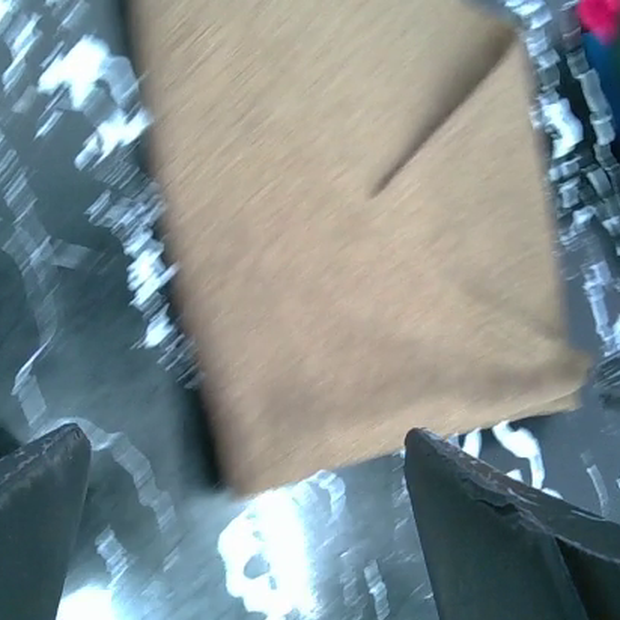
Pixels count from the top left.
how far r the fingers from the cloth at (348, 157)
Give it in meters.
The gap from the gripper tips to the cloth at (348, 157) is around 0.184 m.

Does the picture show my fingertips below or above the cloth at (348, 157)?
In the picture, the fingertips are below the cloth at (348, 157).

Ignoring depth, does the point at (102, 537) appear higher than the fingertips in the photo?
No.

